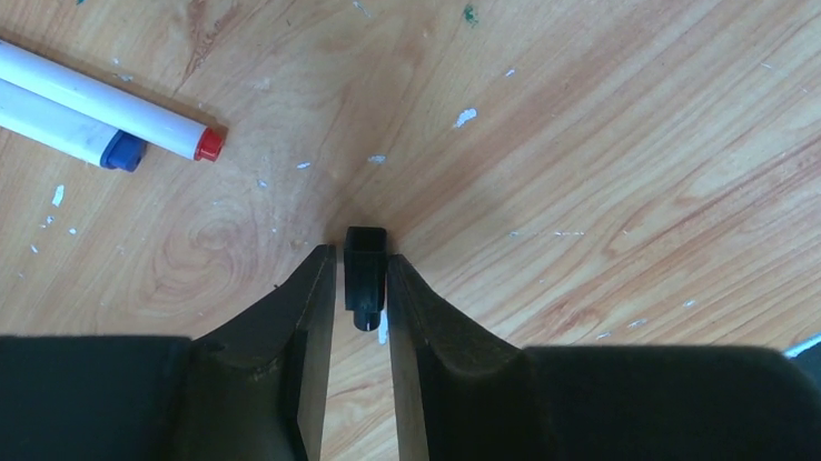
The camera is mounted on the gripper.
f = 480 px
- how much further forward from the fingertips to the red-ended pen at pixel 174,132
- about 1.1 centimetres
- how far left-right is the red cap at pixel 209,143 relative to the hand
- left by 4.0 centimetres
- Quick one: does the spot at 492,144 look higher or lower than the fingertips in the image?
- higher
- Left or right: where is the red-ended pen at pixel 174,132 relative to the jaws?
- left
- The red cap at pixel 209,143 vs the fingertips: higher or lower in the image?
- higher
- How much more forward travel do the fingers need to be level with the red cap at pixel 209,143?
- about 1.1 centimetres
